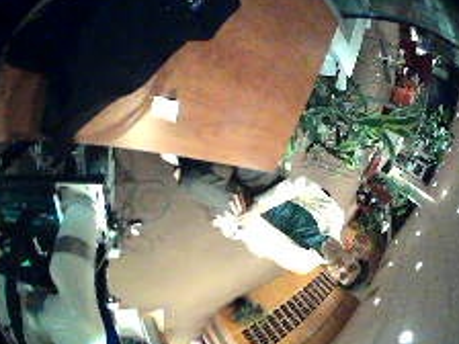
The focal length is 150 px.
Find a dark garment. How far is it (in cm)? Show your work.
Location: (289, 216)
Endpoints: (288, 235), (306, 212)
Size in pixels = √((306 − 288)² + (235 − 212)²) = 29 px
Physical size ≈ 15.7 cm
Depth = focal length × physical size / size in pixels = 150 × 15.7 / 29 = 81.2 cm
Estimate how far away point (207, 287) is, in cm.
241.1
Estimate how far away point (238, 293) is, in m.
3.49
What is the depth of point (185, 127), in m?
0.28
